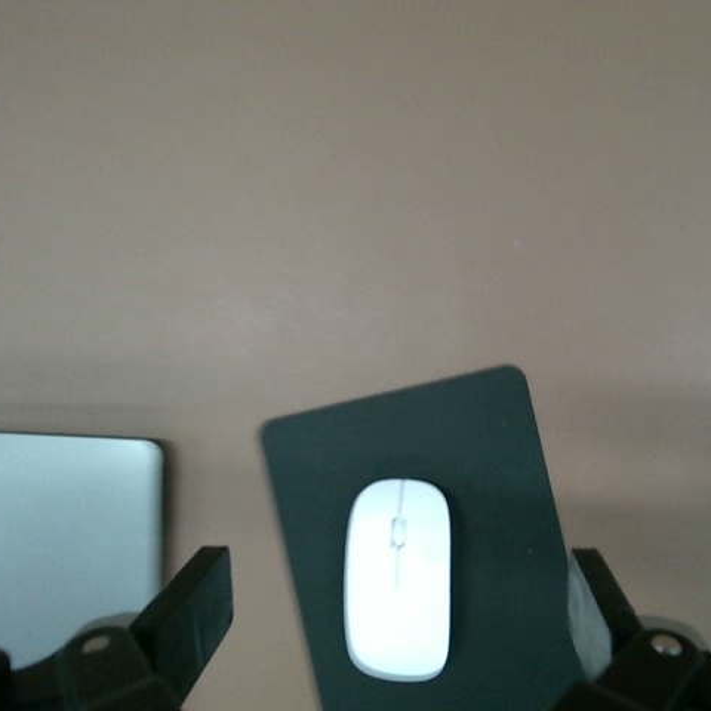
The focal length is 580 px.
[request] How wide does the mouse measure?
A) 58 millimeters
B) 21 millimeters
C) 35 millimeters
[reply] A
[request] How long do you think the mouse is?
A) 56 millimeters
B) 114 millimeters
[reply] B
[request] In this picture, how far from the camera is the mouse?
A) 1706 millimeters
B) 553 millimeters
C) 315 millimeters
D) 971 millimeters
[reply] C
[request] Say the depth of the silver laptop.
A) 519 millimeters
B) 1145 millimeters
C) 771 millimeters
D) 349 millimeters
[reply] D
